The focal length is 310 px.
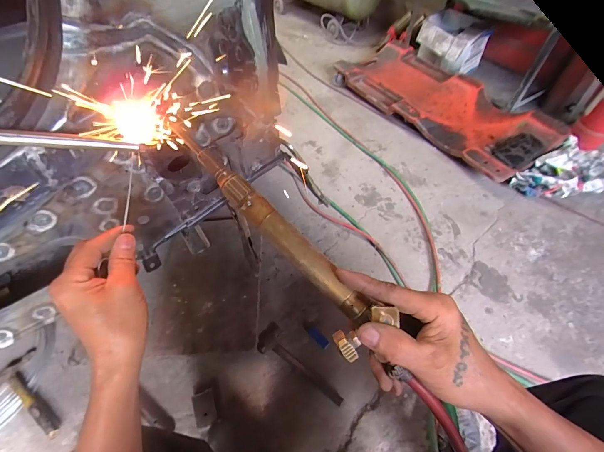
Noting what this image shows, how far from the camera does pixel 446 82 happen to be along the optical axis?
4.602 ft

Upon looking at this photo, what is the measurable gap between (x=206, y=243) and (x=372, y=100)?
1130mm

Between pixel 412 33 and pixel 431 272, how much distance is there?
1.356m

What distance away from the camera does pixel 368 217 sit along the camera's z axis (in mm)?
1087

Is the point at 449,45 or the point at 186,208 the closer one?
the point at 186,208

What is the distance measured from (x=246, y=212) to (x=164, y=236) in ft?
1.058

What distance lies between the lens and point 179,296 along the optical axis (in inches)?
34.11

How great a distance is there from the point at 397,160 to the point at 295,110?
55.6 cm

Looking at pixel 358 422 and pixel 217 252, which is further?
pixel 217 252

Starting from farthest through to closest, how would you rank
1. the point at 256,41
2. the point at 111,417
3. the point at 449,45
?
the point at 449,45 → the point at 256,41 → the point at 111,417

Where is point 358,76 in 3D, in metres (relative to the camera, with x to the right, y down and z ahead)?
(0.276, -0.734, 1.515)

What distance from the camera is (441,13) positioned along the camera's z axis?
1.594 m

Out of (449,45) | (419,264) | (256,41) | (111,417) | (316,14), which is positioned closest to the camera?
(111,417)

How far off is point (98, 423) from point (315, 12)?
2356 millimetres

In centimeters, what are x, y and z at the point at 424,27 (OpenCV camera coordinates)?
(60.9, -98.3, 153.3)

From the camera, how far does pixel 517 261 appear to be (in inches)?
38.78

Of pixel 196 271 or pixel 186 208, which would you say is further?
pixel 196 271

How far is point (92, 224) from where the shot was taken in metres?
0.464

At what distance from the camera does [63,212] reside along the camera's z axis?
42.6 centimetres

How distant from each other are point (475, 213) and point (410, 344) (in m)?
1.036

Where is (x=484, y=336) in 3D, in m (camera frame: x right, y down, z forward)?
(0.502, 0.305, 0.852)

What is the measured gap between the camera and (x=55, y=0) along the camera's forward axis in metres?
0.272

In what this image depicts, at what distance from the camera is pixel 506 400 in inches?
9.73
